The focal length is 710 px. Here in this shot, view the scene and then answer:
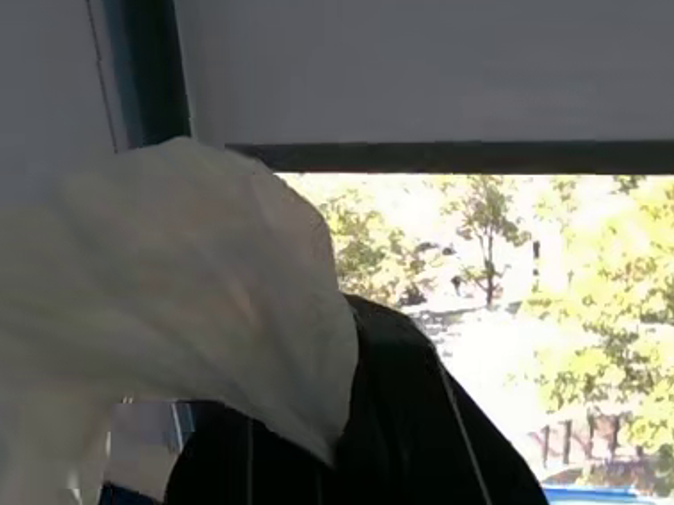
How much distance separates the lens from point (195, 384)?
0.245 feet

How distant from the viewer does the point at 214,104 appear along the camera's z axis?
76.6cm

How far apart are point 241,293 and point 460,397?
0.03 meters

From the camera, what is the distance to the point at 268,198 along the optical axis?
0.10 metres

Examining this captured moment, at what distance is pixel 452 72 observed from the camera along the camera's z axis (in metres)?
0.69

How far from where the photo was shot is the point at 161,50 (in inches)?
29.38

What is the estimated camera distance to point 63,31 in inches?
26.97

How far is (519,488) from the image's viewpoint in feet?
0.22

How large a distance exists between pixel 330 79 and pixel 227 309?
0.67 meters

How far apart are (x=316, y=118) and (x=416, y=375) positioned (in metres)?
0.69

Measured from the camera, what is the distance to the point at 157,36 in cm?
74.1

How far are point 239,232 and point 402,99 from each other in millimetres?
647

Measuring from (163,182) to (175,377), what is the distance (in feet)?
0.12

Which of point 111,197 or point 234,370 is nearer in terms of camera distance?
point 234,370

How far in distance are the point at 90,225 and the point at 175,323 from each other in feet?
0.09

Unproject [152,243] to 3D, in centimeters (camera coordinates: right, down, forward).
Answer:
(-2.5, -0.1, 9.3)

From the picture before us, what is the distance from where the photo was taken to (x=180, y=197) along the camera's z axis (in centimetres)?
10.0

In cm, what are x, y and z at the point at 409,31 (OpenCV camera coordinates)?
(6.7, -21.1, 68.6)

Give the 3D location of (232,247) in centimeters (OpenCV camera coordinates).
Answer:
(-1.3, -0.1, 8.7)
